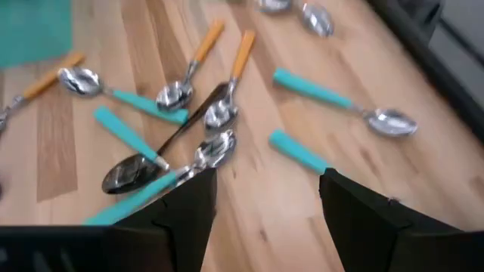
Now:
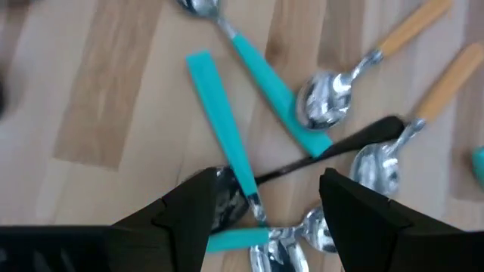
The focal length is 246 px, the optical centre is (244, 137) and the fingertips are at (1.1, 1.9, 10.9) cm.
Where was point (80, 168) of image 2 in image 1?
[55, 200]
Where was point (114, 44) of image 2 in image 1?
[53, 130]
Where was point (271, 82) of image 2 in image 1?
[143, 102]
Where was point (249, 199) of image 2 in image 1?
[156, 161]
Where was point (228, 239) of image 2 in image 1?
[151, 187]
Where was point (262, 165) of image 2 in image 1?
[158, 143]
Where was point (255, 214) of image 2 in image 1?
[164, 169]
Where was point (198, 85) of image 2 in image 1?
[105, 124]
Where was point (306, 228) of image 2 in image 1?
[201, 161]
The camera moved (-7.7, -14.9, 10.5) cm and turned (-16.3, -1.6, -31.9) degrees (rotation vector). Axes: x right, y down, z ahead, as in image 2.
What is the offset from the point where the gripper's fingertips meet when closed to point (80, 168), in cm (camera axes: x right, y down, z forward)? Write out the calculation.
Same point in image 1: (55, 200)
Lens distortion: small
Corrected for the turn = (55, 200) rotated by (16.3, 1.6, 31.9) degrees = (75, 24)
Parallax in y = 24 - 168 = -144 px
Pixels from centre = 24 - 137 = -113 px
Depth = (focal length × move down - pixels from centre × move ahead) / parallax = (246 × (-14.9) - (-113) × 10.5) / (-144) = (-3665.4 - (-1186.5)) / (-144) = -2478.9 / (-144) = 17.2 cm
Right of the camera = (x - centre x) × depth / focal length = (80 - 244) × 17.2 / 246 = -11.5 cm
Down from the camera = (y - centre y) × depth / focal length = (168 - 137) × 17.2 / 246 = 2.2 cm
From the fingertips = (right, down, depth) - fingertips = (-11.5, 2.2, 17.2) - (1.1, 1.9, 10.9) = (-12.6, 0.3, 6.3) cm
If I closed now, would that point be between the fingertips? no
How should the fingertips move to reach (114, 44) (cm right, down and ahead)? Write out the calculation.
Same point in image 1: (53, 130)
Lens distortion: small
Corrected for the turn = (53, 130) rotated by (16.3, 1.6, 31.9) degrees = (98, -49)
Parallax in y = -49 - 44 = -93 px
Pixels from centre = -49 - 137 = -186 px
Depth = (focal length × move down - pixels from centre × move ahead) / parallax = (246 × (-14.9) - (-186) × 10.5) / (-93) = (-3665.4 - (-1953)) / (-93) = -1712.4 / (-93) = 18.4 cm
Right of the camera = (x - centre x) × depth / focal length = (114 - 244) × 18.4 / 246 = -9.7 cm
Down from the camera = (y - centre y) × depth / focal length = (44 - 137) × 18.4 / 246 = -7.0 cm
From the fingertips = (right, down, depth) - fingertips = (-9.7, -7.0, 18.4) - (1.1, 1.9, 10.9) = (-10.8, -8.9, 7.5) cm
If I closed now, would that point be between the fingertips? no
